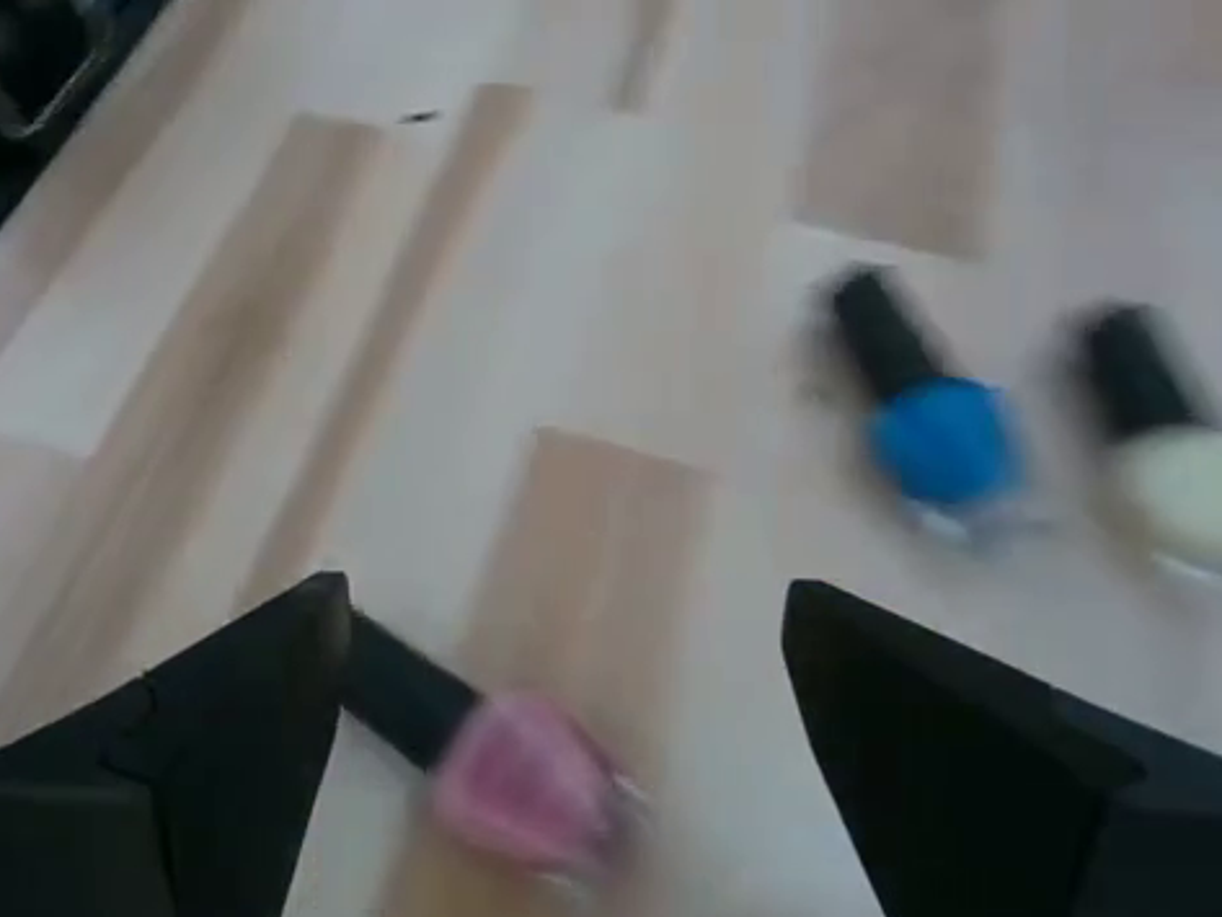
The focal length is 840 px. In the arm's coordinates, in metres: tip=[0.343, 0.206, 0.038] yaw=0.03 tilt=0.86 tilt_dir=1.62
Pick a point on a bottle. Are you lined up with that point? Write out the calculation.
Bottle: at (502, 776)
Spot straight below the gripper: (553, 700)
Offset right in the picture ≈ -0.009 m
Offset up in the picture ≈ -0.014 m
Picture right, in the arm's axes = (cos(yaw), sin(yaw)) = (cos(0.03), sin(0.03)) = (1.000, 0.030)
Picture up, in the arm's axes = (-sin(yaw), cos(yaw)) = (-0.030, 1.000)
Move = offset right × picture right + offset up × picture up = -0.009 × (1.000, 0.030) + (-0.014) × (-0.030, 1.000) = (-0.009, -0.014) m
New position = tip + move = (0.343, 0.206) + (-0.009, -0.014) = (0.334, 0.192) m
Length of the move = √((-0.009)² + (-0.014)²) = 0.017 m
Lined up (within 0.02 m)? 0.017 < 0.02, so yes
